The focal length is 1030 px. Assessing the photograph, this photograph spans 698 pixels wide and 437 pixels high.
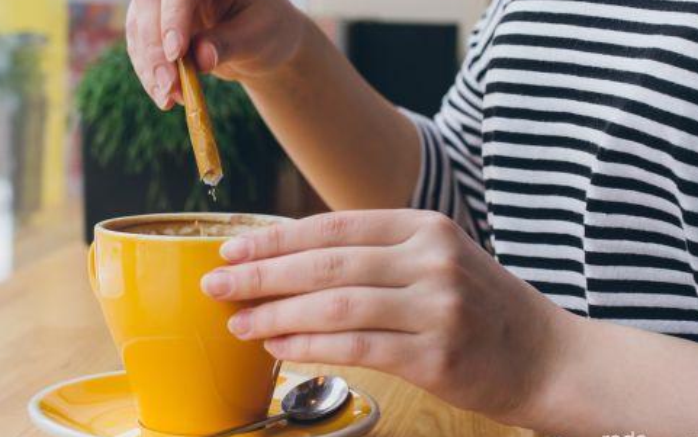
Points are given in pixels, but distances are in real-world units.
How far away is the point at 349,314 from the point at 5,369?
338 millimetres

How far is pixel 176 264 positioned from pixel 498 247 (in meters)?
0.43

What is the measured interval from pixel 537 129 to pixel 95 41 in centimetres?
135

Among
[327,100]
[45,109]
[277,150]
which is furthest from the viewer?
[45,109]

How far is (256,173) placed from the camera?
134cm

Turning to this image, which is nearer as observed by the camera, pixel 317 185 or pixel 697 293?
pixel 697 293

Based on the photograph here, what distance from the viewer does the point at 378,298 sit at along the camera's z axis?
518mm

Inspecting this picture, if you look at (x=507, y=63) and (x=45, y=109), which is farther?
(x=45, y=109)

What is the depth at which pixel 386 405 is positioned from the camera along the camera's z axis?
2.29 feet

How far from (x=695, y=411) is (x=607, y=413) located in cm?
5

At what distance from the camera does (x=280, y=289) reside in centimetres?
53

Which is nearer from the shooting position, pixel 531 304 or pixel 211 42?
pixel 531 304

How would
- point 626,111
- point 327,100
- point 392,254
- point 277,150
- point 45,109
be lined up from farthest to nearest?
point 45,109
point 277,150
point 327,100
point 626,111
point 392,254

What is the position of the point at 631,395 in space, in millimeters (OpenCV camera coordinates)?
(160, 100, 587)

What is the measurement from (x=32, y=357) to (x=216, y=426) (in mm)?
260

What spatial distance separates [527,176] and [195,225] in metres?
0.35

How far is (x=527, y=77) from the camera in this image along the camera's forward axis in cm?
87

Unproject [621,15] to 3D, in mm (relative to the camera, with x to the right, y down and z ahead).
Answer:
(214, -159, 808)

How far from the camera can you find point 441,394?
1.79 ft

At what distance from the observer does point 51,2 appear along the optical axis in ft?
6.65

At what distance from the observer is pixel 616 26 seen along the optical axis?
0.81 meters

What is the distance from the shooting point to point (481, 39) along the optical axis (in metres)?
1.04

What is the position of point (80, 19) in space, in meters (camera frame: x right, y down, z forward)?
(-0.52, -0.39, 2.01)
